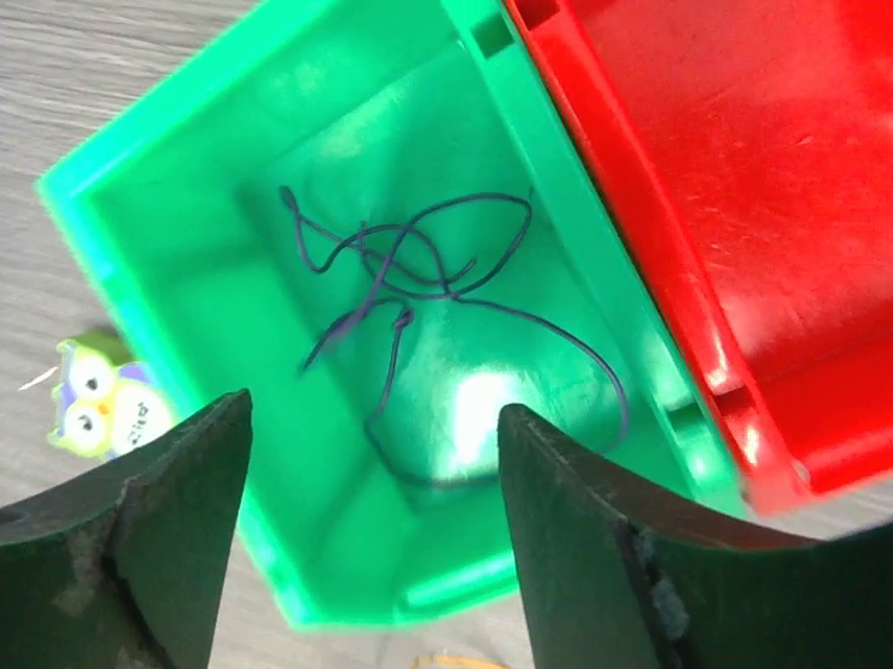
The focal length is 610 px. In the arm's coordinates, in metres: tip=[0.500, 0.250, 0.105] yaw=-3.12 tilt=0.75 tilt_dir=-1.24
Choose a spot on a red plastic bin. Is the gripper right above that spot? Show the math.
Red plastic bin: at (773, 116)
Where the gripper would land: (435, 351)
Gap right in the picture ~ 0.102 m
Gap up in the picture ~ 0.078 m
Picture right, in the arm's axes = (cos(yaw), sin(yaw)) = (cos(-3.12), sin(-3.12)) = (-1.000, -0.022)
Picture up, in the arm's axes = (-sin(yaw), cos(yaw)) = (0.022, -1.000)
Move = gap right * picture right + gap up * picture up = 0.102 * (-1.000, -0.022) + 0.078 * (0.022, -1.000) = (-0.100, -0.080) m
Goal = tip + move = (0.500, 0.250) + (-0.100, -0.080) = (0.400, 0.170) m
Distance to move = sqrt((-0.100)**2 + (-0.080)**2) = 0.128 m
Lined up (within 0.02 m)? 0.128 >= 0.02, so no
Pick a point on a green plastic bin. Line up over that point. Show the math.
Green plastic bin: at (366, 102)
Where the gripper would land: (435, 351)
Gap right in the picture ~ -0.024 m
Gap up in the picture ~ 0.087 m
Picture right, in the arm's axes = (cos(yaw), sin(yaw)) = (cos(-3.12), sin(-3.12)) = (-1.000, -0.022)
Picture up, in the arm's axes = (-sin(yaw), cos(yaw)) = (0.022, -1.000)
Move = gap right * picture right + gap up * picture up = -0.024 * (-1.000, -0.022) + 0.087 * (0.022, -1.000) = (0.026, -0.086) m
Goal = tip + move = (0.500, 0.250) + (0.026, -0.086) = (0.526, 0.164) m
Distance to move = sqrt(0.026**2 + (-0.086)**2) = 0.090 m
Already lined up (within 0.02 m)? 0.090 >= 0.02, so no
